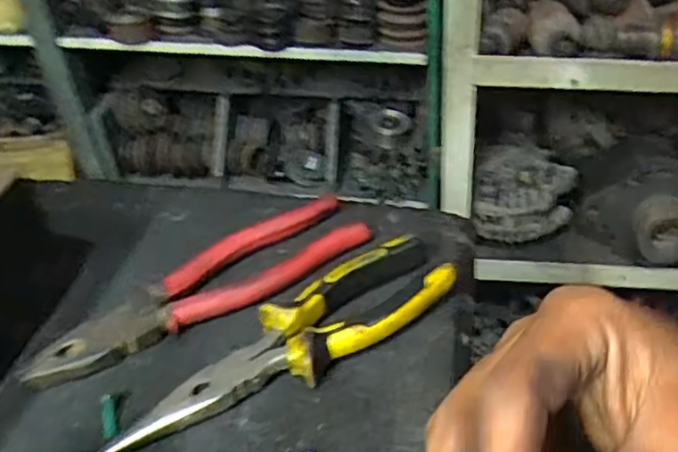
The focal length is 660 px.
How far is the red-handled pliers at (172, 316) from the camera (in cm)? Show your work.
Edge pixels: (19, 372), (364, 223)
True size across the view ≈ 21.3 cm
Size in pixels = √((364 - 19)² + (372 - 223)²) = 376 px
Distance = focal length × true size / size in pixels = 660 × 21.3 / 376 = 37.4 cm
